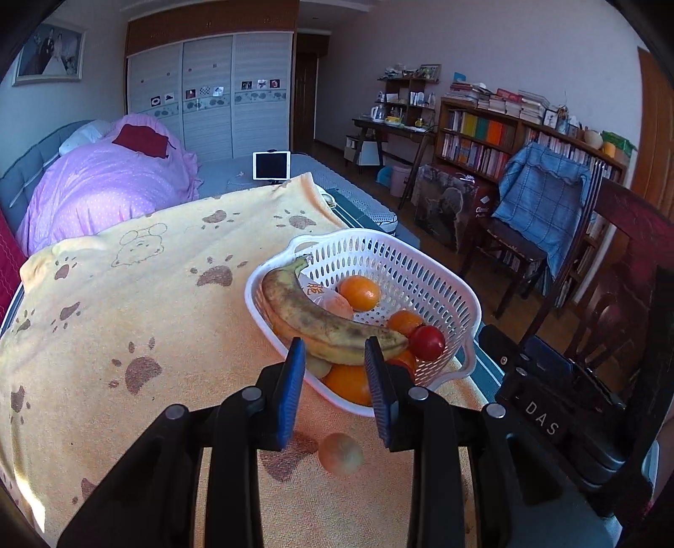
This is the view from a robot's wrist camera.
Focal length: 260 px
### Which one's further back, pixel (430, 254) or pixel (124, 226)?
pixel (430, 254)

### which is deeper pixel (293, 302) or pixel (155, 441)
pixel (293, 302)

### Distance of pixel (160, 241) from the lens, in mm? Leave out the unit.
345

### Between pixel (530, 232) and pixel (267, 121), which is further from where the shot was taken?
pixel (267, 121)

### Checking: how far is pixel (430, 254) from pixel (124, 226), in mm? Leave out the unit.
1712

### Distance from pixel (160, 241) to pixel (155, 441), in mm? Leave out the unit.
386

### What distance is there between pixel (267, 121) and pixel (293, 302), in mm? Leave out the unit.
3759

